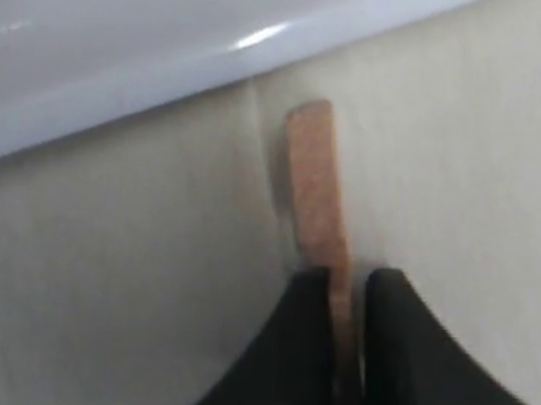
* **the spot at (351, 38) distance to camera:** 11.1 cm
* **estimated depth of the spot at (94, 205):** 11.9 cm
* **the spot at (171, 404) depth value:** 12.7 cm
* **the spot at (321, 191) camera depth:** 12.1 cm
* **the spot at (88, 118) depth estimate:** 10.9 cm
